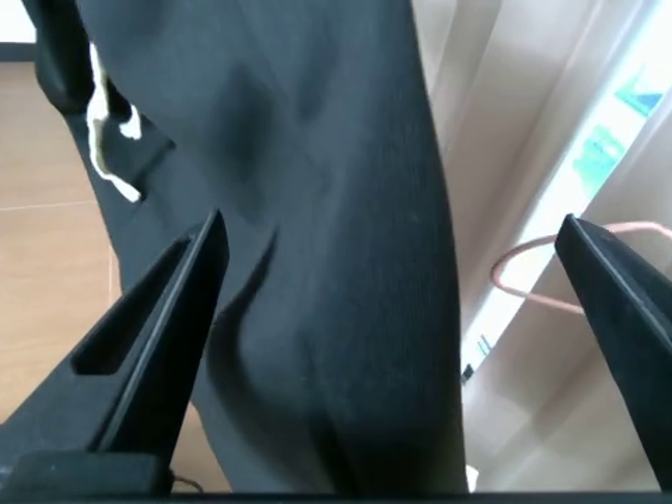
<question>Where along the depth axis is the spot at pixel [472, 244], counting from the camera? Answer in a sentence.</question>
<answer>The distance between the lens and the spot at pixel [472, 244] is 98.1 cm.</answer>
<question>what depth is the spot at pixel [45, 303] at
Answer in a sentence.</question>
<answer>From the lens, the spot at pixel [45, 303] is about 126.0 cm away.</answer>
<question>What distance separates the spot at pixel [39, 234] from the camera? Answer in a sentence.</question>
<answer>The spot at pixel [39, 234] sits 141.2 cm from the camera.</answer>
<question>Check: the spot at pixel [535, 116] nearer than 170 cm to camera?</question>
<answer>yes</answer>
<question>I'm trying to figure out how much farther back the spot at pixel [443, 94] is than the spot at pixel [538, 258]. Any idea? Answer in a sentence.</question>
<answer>The distance from the camera to the spot at pixel [443, 94] exceeds that to the spot at pixel [538, 258] by 19.9 cm.</answer>
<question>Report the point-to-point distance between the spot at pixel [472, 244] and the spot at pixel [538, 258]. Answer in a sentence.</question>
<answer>Between the spot at pixel [472, 244] and the spot at pixel [538, 258], the distance is 20.6 cm.</answer>
